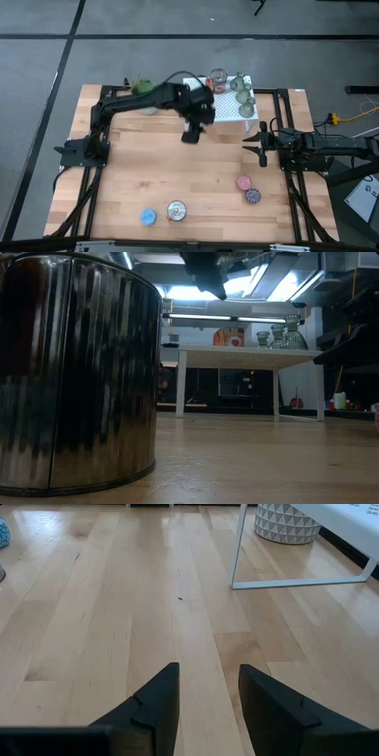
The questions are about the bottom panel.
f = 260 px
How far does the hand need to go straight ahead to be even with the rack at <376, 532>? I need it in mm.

46

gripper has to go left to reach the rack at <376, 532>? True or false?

false

